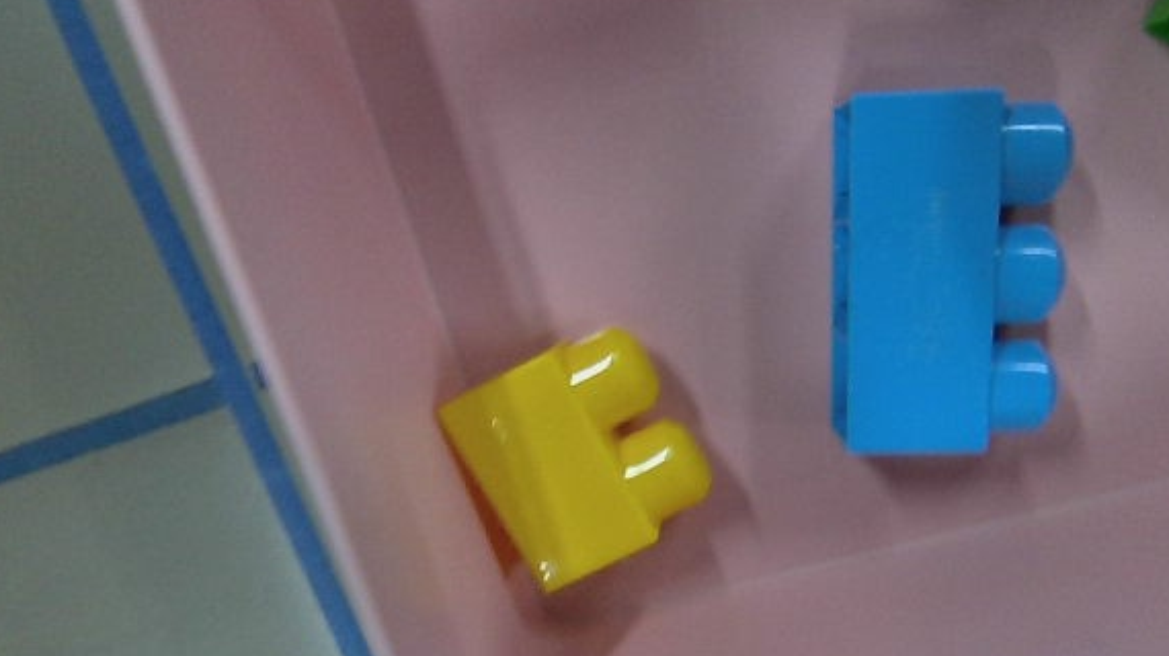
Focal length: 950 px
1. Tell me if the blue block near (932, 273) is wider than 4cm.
Yes.
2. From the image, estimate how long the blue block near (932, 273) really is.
Roughly 9.3cm.
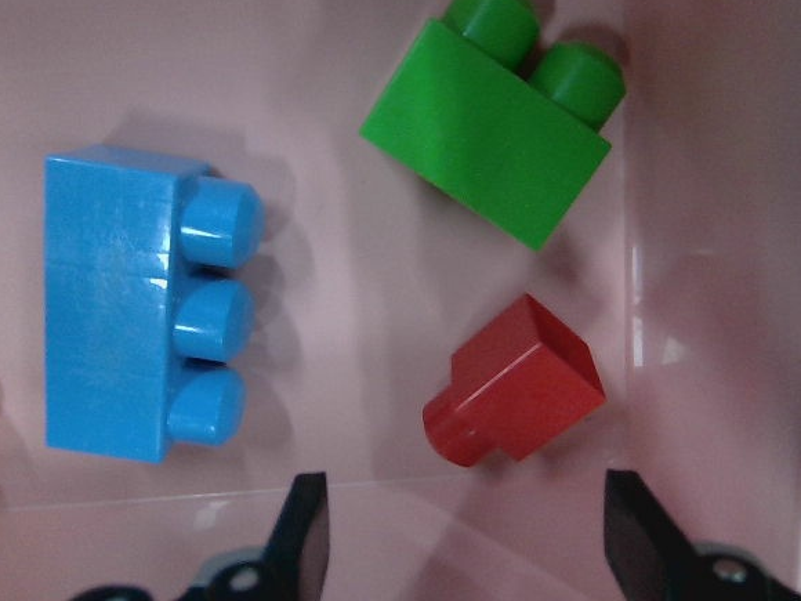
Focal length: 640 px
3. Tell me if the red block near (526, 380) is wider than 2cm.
Yes.
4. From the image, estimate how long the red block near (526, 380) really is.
Roughly 6.1cm.
